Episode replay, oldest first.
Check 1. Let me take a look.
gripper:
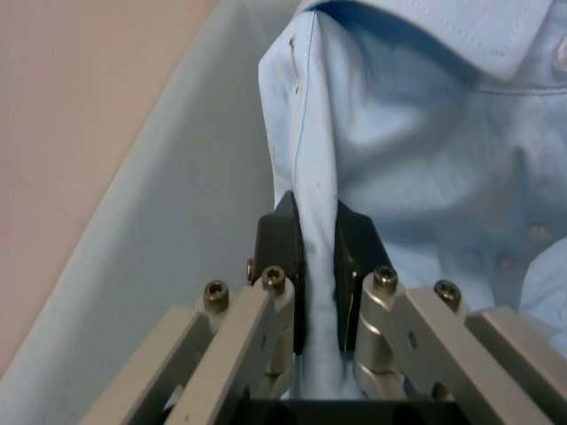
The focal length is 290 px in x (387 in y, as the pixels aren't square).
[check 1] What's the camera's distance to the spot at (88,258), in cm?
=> 48.5
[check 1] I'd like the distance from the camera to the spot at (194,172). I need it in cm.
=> 63.3
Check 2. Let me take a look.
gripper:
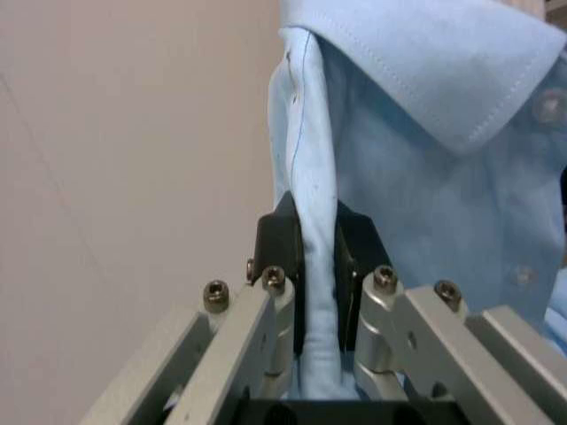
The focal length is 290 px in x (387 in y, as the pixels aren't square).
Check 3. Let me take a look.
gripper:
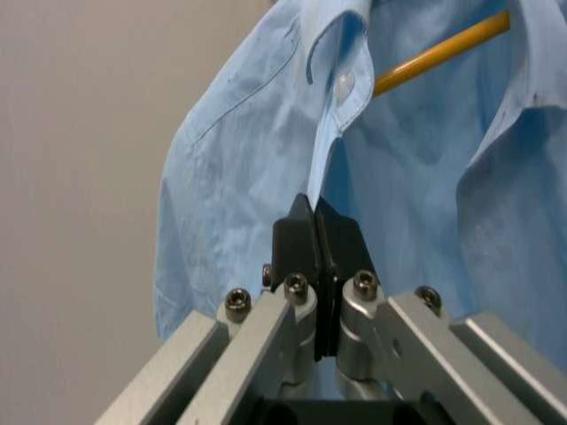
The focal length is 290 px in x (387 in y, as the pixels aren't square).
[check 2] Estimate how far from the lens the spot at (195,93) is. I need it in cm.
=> 67.7
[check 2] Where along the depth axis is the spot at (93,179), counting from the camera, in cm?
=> 51.1
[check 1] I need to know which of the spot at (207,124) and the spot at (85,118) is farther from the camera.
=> spot at (207,124)
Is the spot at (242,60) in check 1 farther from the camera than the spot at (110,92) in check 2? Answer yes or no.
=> yes
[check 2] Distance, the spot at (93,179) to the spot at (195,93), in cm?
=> 27.1
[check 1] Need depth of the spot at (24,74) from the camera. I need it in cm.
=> 48.9
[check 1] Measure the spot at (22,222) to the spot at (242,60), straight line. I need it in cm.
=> 54.7
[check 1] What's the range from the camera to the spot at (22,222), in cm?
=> 47.6
